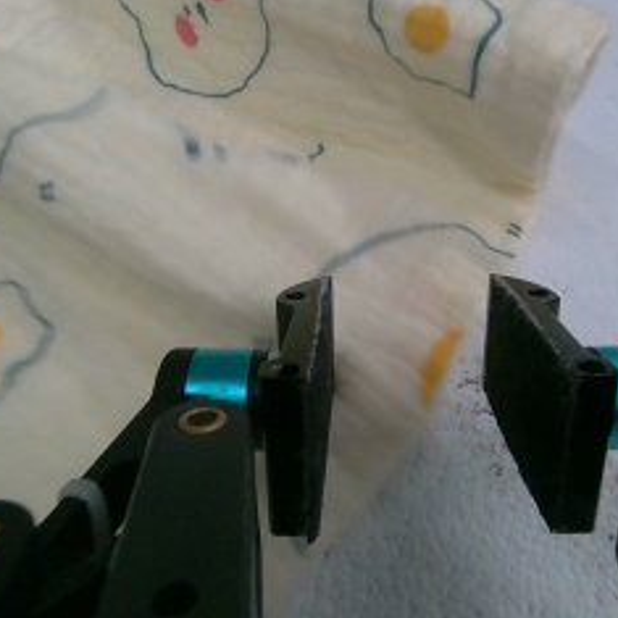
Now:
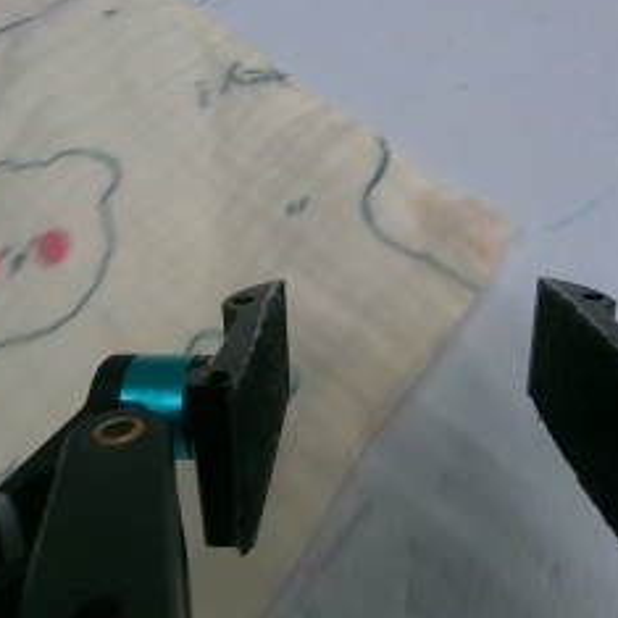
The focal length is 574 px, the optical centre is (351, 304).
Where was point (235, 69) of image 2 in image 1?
out of view
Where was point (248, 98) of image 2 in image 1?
out of view
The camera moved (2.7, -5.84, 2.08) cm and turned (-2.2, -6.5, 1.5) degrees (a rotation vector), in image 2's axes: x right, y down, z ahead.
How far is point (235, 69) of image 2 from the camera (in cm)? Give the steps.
Same point in image 1: out of view, so can't triangulate
Estimated depth ≈ 16.9 cm
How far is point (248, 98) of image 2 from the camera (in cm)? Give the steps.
Same point in image 1: out of view, so can't triangulate
Estimated depth ≈ 16.3 cm
